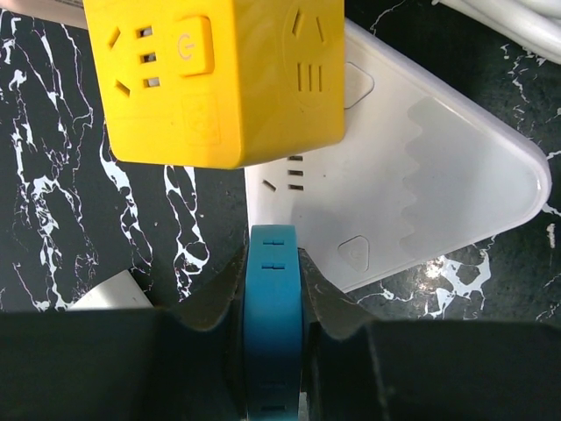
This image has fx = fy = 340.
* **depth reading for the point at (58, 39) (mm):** 219
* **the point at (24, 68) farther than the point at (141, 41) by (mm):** 150
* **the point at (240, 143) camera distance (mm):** 82
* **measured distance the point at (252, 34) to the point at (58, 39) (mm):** 209
